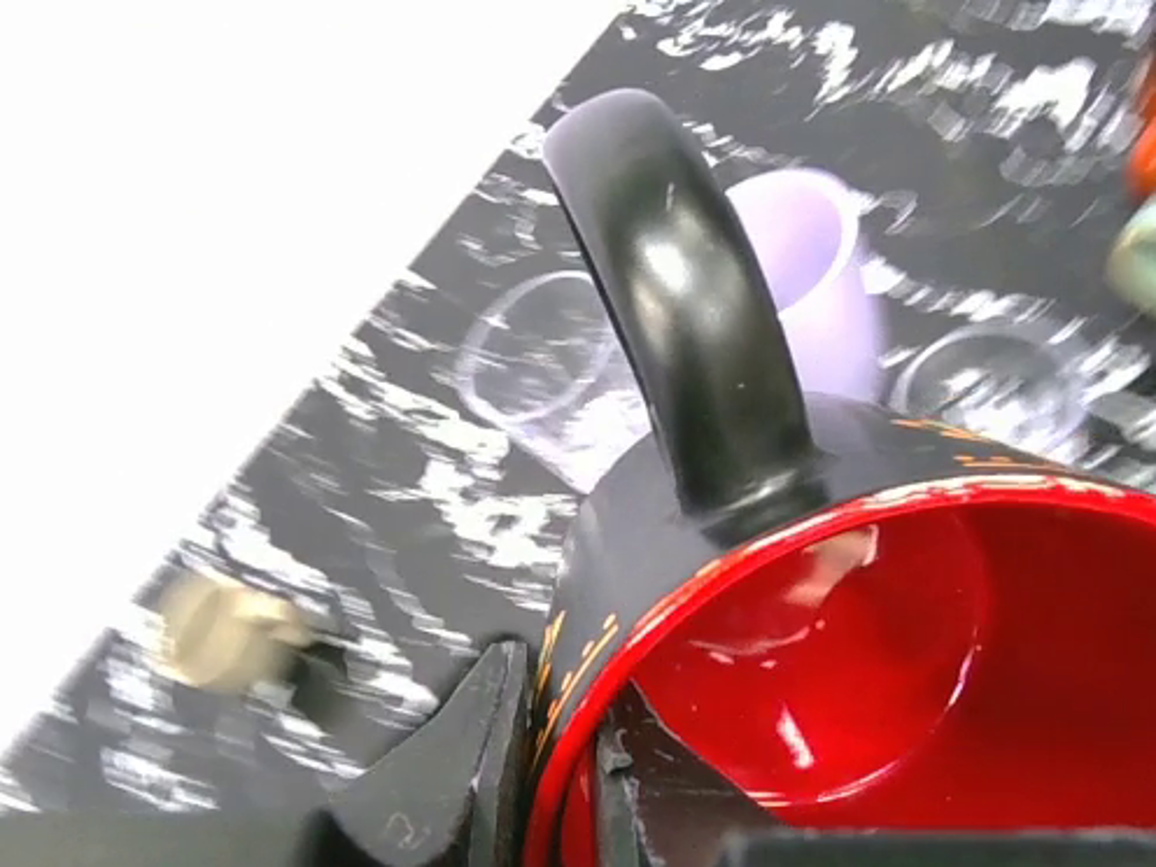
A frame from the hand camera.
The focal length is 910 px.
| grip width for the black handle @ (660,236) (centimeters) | 1.7 |
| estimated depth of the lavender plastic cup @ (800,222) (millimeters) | 376 |
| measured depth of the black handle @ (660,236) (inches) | 3.9 |
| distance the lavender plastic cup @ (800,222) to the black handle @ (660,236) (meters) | 0.308 |
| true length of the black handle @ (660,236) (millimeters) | 51 |
